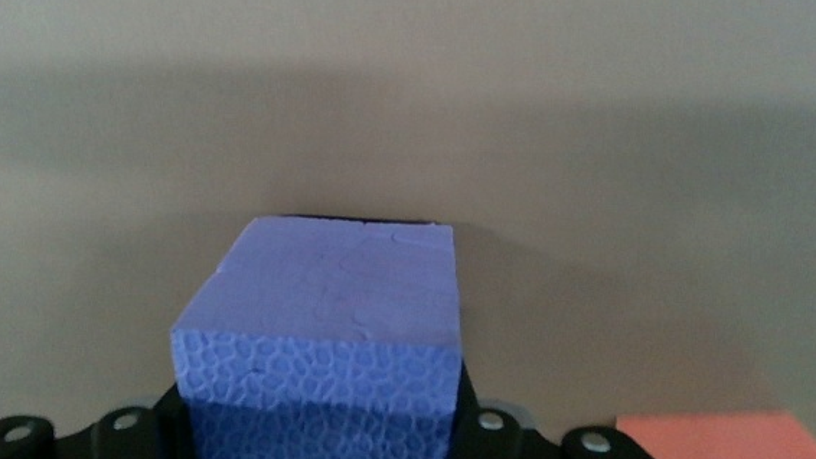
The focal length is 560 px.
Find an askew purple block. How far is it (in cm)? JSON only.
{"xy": [316, 348], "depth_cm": 11.0}
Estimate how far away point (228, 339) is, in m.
0.11
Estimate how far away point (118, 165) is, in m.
0.17
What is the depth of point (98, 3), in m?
0.15
